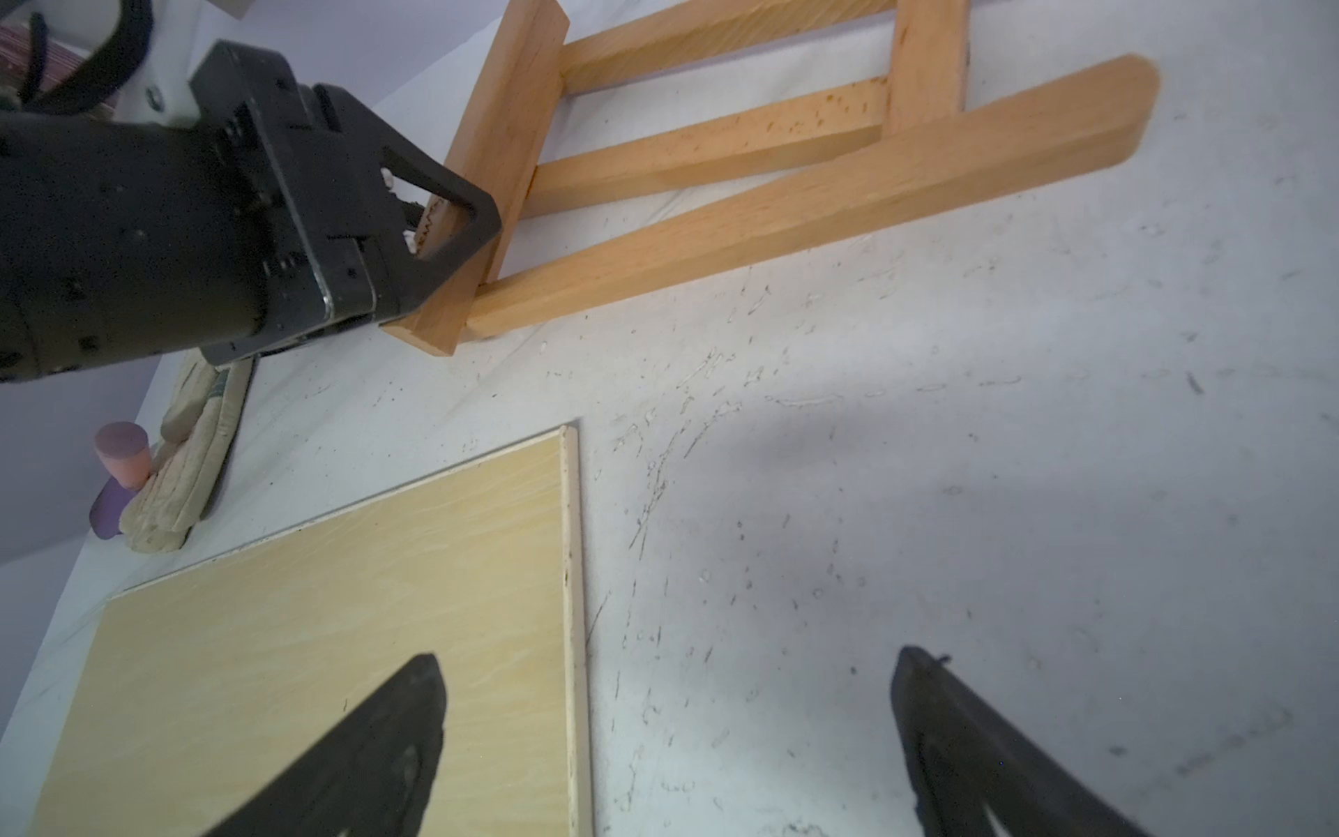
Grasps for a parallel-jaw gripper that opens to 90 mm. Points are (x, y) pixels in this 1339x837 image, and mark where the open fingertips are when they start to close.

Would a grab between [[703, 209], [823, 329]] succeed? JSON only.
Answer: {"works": true}

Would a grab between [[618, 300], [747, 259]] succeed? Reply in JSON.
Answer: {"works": false, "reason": "too_narrow"}

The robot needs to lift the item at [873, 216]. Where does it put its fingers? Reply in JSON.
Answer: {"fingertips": [[638, 225], [734, 353]]}

